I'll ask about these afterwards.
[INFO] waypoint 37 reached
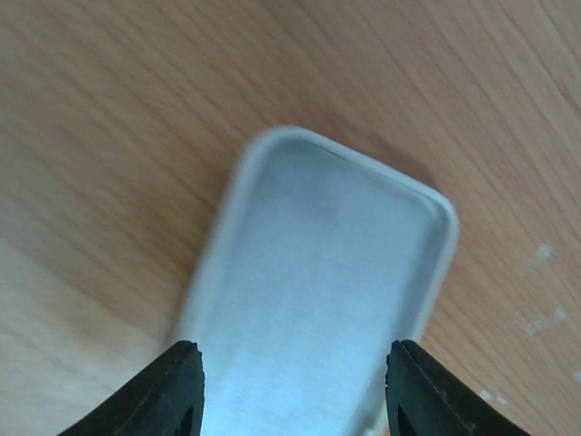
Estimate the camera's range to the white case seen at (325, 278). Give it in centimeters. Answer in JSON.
{"answer_cm": 13.5}
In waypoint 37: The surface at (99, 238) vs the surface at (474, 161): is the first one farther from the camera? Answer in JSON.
{"answer": false}
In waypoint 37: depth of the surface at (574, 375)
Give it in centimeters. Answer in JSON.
{"answer_cm": 18.4}
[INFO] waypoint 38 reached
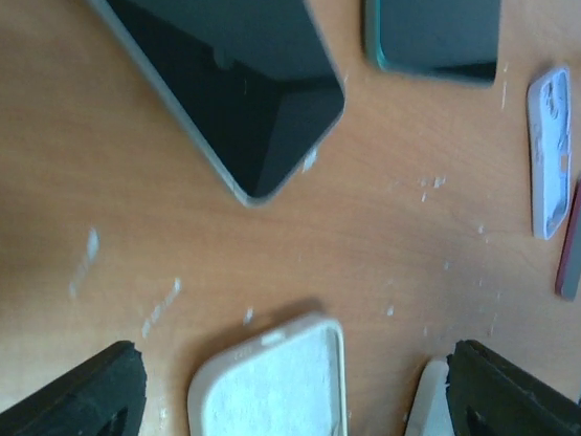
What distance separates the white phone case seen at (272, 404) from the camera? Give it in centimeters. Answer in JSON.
{"answer_cm": 17.5}
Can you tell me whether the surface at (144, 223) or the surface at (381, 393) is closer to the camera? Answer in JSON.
{"answer": "surface at (144, 223)"}
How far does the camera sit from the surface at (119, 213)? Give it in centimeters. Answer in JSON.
{"answer_cm": 12.5}
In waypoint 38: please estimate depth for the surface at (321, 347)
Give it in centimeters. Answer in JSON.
{"answer_cm": 19.4}
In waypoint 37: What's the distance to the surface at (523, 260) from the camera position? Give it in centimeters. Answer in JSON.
{"answer_cm": 16.4}
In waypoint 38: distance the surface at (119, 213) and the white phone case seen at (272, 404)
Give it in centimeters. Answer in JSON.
{"answer_cm": 10.5}
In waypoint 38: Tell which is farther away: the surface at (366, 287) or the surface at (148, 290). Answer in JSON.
{"answer": "surface at (366, 287)"}
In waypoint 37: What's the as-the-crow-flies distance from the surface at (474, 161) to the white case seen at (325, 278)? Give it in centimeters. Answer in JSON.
{"answer_cm": 7.0}
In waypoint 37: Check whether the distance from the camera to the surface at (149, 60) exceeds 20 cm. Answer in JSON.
{"answer": false}
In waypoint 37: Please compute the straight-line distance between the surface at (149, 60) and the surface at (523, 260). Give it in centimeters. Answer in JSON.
{"answer_cm": 15.4}
